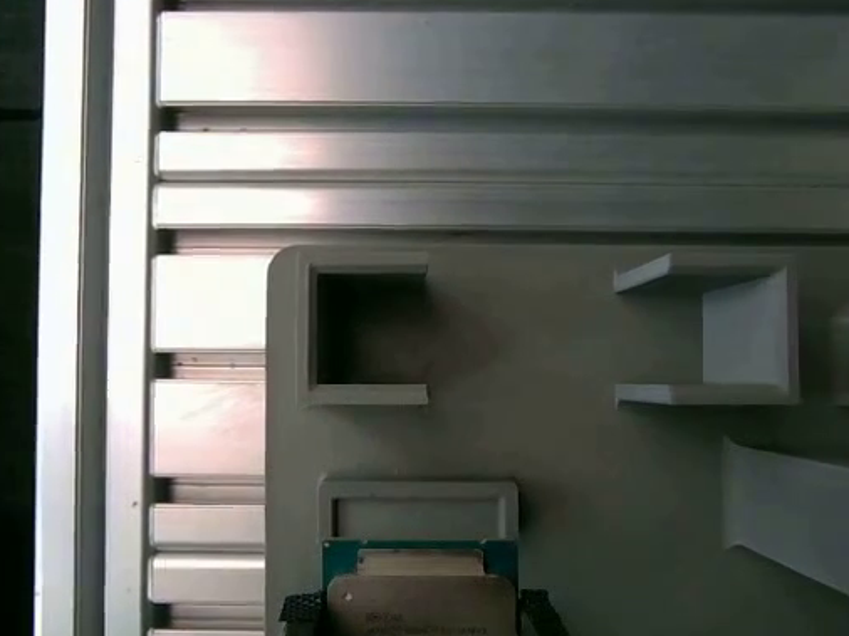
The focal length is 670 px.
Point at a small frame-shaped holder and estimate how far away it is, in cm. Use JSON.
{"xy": [744, 289], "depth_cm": 18.2}
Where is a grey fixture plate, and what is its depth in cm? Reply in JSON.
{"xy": [524, 344], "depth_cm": 20.5}
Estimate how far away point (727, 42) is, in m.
0.21
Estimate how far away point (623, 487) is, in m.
0.20
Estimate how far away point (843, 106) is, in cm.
21.3
